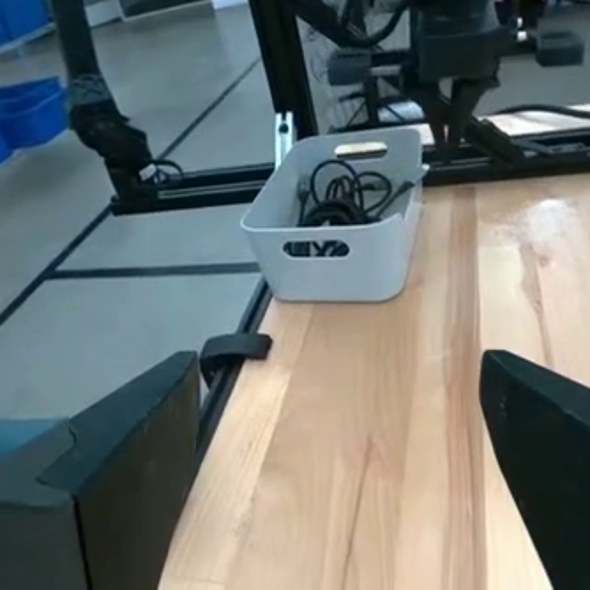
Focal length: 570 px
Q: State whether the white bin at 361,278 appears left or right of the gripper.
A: right
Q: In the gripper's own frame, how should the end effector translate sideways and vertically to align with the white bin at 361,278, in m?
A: 0.05 right, 0.11 down
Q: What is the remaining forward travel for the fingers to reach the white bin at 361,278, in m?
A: 0.35
